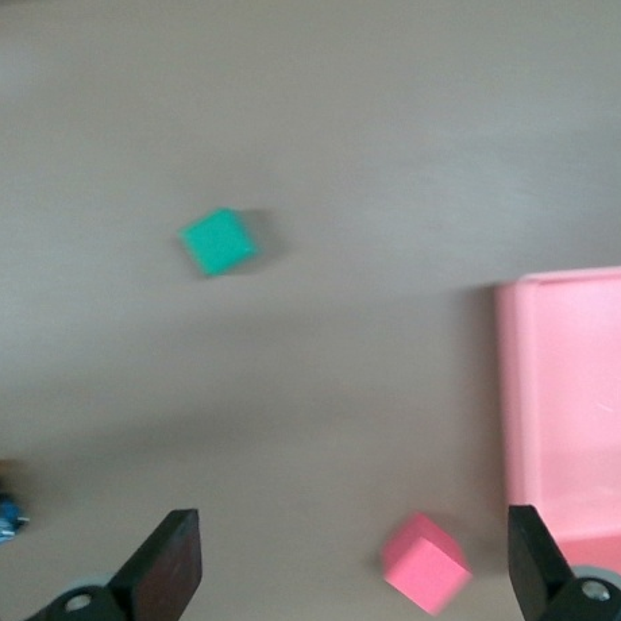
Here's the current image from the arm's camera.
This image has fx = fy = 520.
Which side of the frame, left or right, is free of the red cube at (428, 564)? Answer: left
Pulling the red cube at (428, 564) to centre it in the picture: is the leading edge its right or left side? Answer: left
